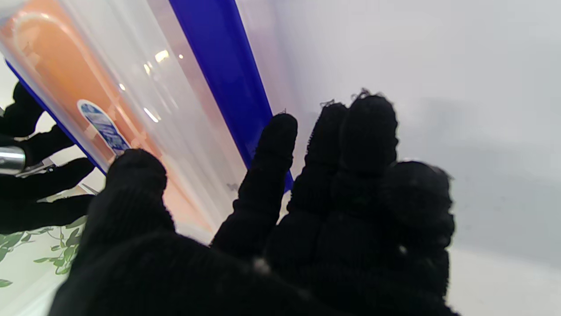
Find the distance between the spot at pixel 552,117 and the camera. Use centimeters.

9.9

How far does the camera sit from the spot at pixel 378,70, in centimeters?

12.0

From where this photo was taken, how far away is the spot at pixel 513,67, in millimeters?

95

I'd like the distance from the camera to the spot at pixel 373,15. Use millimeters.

107

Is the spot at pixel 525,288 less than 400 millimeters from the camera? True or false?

true

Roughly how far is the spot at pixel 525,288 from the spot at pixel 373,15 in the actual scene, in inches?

7.9

